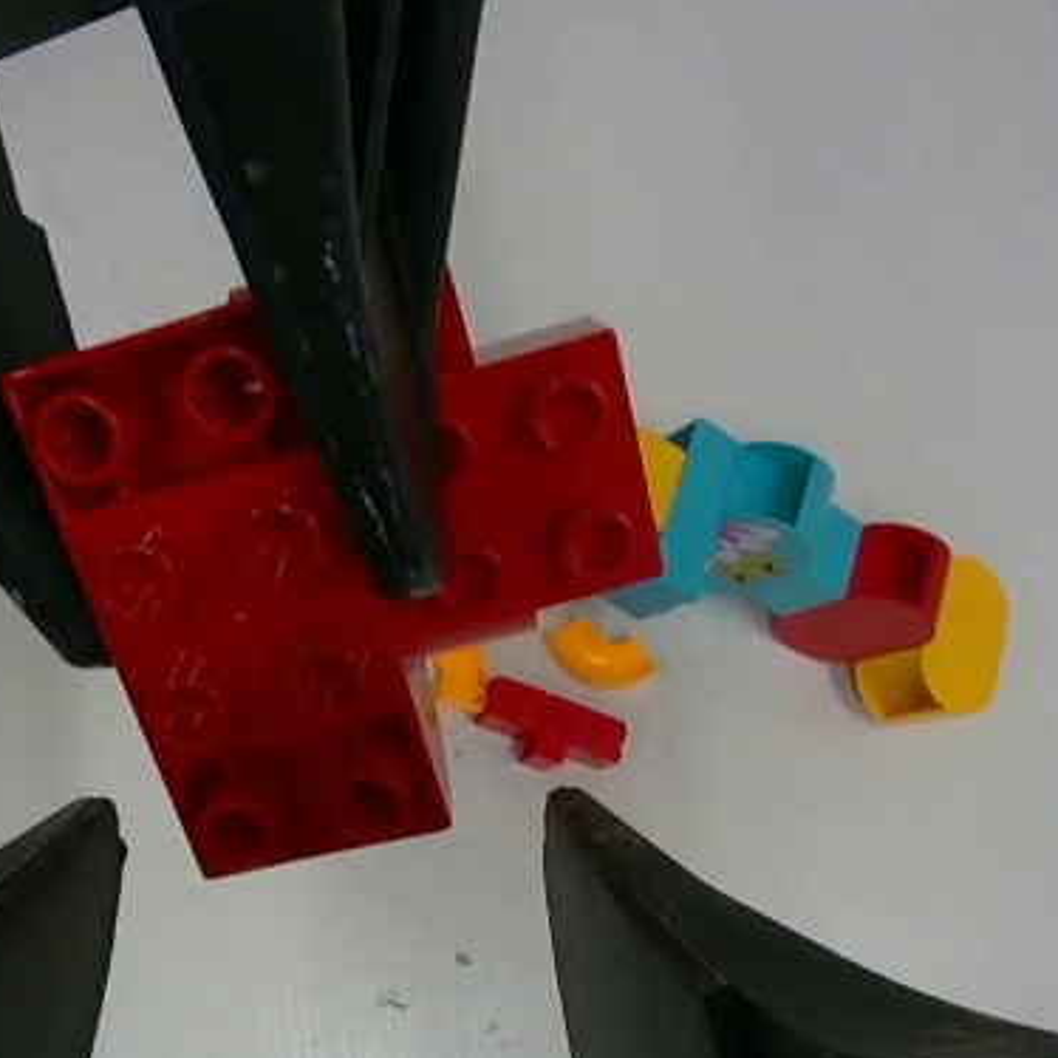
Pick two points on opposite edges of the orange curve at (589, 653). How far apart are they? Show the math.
True span ≈ 3.9 cm
Endpoints: (547, 637), (645, 675)
Span in the image = sqrt((645 - 547)^2 + (675 - 637)^2) = 105 px
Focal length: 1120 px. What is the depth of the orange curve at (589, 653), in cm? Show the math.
Depth = focal length * true span / span in the image = 1120 * 3.9 / 105 = 41.6 cm
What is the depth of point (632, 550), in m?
0.12
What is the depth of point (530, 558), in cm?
12.5
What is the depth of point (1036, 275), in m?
0.52
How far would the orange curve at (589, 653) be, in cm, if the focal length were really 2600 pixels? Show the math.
Depth = focal length * true span / span in the image = 2600 * 3.9 / 105 = 96.6 cm
